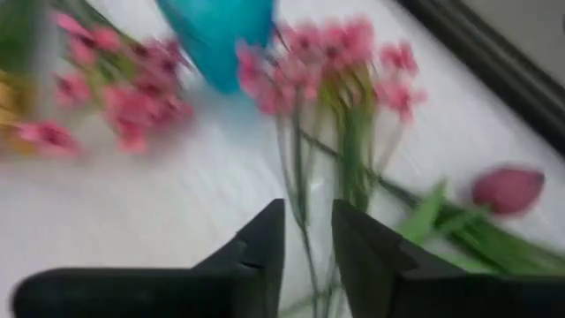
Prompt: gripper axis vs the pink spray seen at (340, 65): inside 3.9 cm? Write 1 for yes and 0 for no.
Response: 0

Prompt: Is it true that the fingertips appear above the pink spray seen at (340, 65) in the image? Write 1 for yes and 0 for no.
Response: 0.

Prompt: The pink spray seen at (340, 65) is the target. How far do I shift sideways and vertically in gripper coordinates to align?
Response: Right by 3.1 cm and up by 4.7 cm.

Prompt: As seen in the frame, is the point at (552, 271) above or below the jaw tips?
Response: Below.

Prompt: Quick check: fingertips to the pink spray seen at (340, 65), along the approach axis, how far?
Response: About 13.0 cm.

